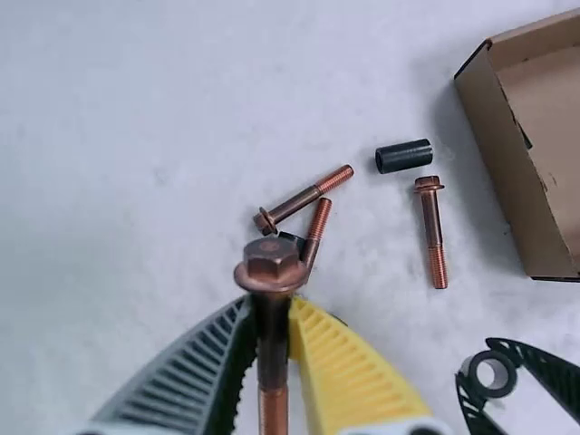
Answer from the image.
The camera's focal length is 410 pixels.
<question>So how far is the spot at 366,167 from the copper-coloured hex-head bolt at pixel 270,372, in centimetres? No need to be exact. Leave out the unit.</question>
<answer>18</answer>
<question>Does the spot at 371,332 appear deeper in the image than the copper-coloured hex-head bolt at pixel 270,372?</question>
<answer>yes</answer>
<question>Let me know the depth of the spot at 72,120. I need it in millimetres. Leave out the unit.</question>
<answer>292</answer>
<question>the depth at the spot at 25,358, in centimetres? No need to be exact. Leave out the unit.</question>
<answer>28</answer>
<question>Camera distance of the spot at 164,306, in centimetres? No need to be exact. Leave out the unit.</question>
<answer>28</answer>
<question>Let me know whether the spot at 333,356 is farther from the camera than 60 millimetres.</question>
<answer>yes</answer>
